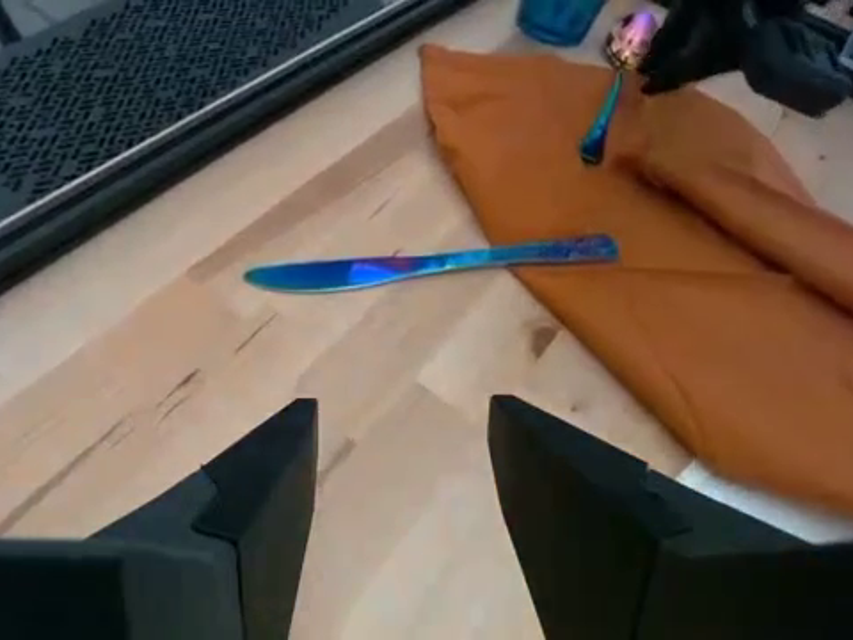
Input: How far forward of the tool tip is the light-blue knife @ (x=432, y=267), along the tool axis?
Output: around 23.1 cm
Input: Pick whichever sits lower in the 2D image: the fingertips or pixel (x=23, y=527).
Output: pixel (x=23, y=527)
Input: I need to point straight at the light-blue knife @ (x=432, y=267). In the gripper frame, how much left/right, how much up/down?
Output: right 3.3 cm and down 2.7 cm
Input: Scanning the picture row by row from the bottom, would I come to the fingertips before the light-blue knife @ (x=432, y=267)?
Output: yes
